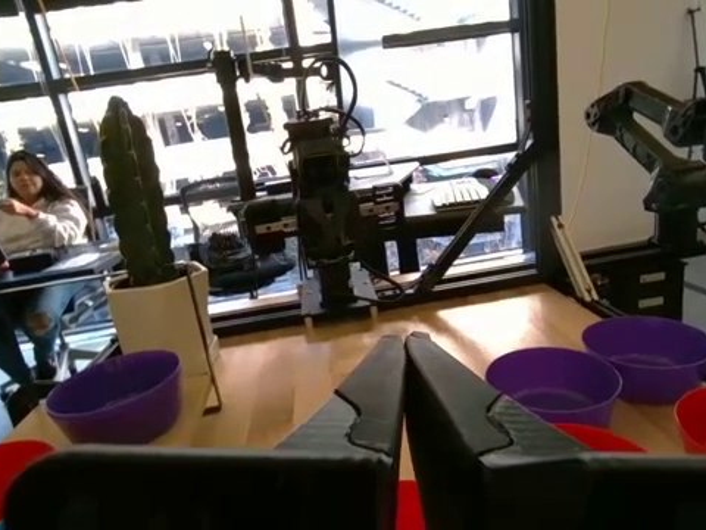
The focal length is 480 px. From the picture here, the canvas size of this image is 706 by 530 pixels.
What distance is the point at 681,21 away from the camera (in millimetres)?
2675

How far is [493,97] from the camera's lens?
10.111ft

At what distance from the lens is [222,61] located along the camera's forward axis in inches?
50.96

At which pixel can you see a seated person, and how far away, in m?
(24,221), 2.291 m

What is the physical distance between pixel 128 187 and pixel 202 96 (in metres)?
2.762

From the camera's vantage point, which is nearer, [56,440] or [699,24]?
[56,440]

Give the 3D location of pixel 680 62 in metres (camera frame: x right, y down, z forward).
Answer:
(1.899, -1.173, 2.718)

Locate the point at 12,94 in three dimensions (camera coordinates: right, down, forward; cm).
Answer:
(-210.6, -105.1, 294.9)

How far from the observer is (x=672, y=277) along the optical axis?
2.678ft

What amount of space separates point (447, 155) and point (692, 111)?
8.202 feet

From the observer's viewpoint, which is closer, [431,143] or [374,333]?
[374,333]

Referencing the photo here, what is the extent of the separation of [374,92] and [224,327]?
8.262 feet

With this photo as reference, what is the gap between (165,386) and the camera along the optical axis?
0.455 meters

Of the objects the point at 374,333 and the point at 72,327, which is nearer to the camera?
the point at 374,333

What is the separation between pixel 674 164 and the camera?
767 mm

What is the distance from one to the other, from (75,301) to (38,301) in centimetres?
24.0

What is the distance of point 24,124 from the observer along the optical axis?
299.4 centimetres

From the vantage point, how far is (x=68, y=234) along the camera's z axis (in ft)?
7.847
